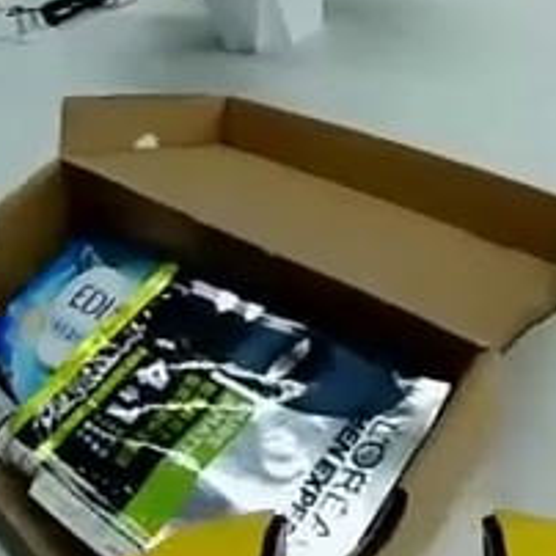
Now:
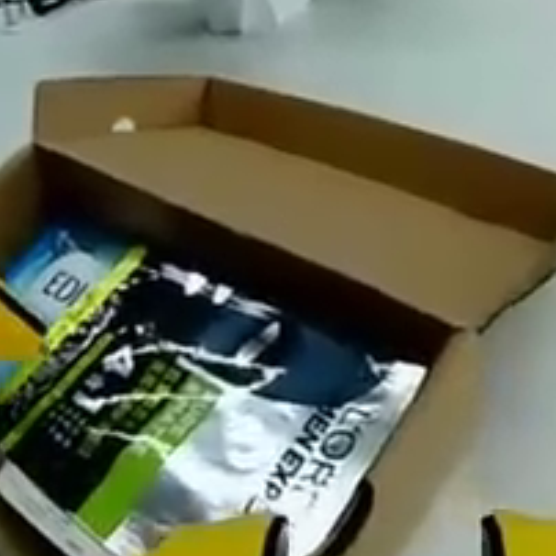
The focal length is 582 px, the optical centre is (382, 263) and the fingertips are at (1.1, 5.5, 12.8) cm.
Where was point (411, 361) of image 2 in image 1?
[436, 378]
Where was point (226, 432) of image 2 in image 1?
[262, 443]
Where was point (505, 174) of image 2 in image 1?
[518, 200]
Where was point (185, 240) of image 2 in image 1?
[213, 257]
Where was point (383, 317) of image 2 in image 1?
[409, 336]
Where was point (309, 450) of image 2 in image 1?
[341, 459]
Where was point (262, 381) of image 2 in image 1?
[292, 394]
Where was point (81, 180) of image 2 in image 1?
[107, 195]
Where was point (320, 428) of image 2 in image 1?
[351, 439]
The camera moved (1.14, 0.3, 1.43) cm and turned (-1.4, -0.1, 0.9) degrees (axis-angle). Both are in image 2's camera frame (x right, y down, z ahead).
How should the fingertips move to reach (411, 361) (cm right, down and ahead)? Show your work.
Match in image 1: (436, 378)
Lens distortion: small
With the camera's turn undone = (436, 378) rotated by (1.4, 0.1, -0.9) degrees = (438, 362)
Parallax in x = 438 − 411 = 27 px
Pixels from centre = 438 − 382 = 56 px
Depth = (focal length × move right − pixels from centre × move ahead) / parallax = (582 × 1.14 − 56 × 1.43) / 27 = (663.48 − 80.08) / 27 = 583.4 / 27 = 21.6 cm
Right of the camera = (x − centre x) × depth / focal length = (411 − 382) × 21.6 / 582 = 1.1 cm
Down from the camera = (y − centre y) × depth / focal length = (361 − 263) × 21.6 / 582 = 3.6 cm
From the fingertips = (right, down, depth) − fingertips = (1.1, 3.6, 21.6) − (1.1, 5.5, 12.8) = (0.0, -1.9, 8.8) cm
Between the fingers? no
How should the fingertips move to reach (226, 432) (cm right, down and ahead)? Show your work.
Match in image 1: (262, 443)
Lens distortion: large, but it mostly cancels out here
With the camera's turn undone = (262, 443) rotated by (1.4, 0.1, -0.9) degrees = (267, 429)
Parallax in x = 267 − 226 = 41 px
Pixels from centre = 267 − 382 = -115 px
Depth = (focal length × move right − pixels from centre × move ahead) / parallax = (582 × 1.14 − (-115) × 1.43) / 41 = (663.48 − (-164.45)) / 41 = 827.93 / 41 = 20.2 cm
Right of the camera ≈ -5.7 cm
Down from the camera ≈ 6.2 cm
From the fingertips = (right, down, depth) − fingertips = (-5.7, 6.2, 20.2) − (1.1, 5.5, 12.8) = (-6.8, 0.7, 7.4) cm
Between the fingers? no
